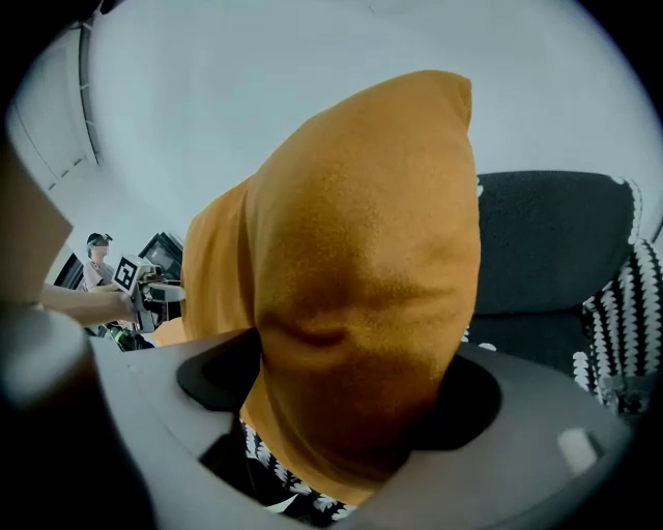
**Question:** How far is it from the point at (281, 333) over to the point at (352, 337) in inches? Tell me briefly.
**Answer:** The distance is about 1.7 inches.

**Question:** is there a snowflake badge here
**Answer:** No.

**Question:** What's the distance to the pillow at (363, 228) from the camera position in inches? Tell me briefly. Write NOT_FOUND for anything that's not in the picture.
**Answer:** Close to 2.7 inches.

**Question:** Work out how far the point at (209, 185) is from the camera's viewpoint. Report lengths in inches. Tell me briefly.
**Answer:** 17.3 inches or so.

**Question:** Give a pixel on any distance, and its distance along the optical axis in inches. Write NOT_FOUND for anything that's not in the picture.
**Answer:** NOT_FOUND

